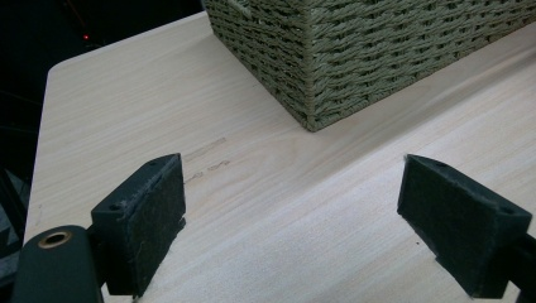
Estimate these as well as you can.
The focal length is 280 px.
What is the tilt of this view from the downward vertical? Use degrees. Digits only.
42
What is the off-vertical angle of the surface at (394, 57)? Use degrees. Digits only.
6
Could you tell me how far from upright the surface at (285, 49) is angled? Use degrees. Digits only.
3
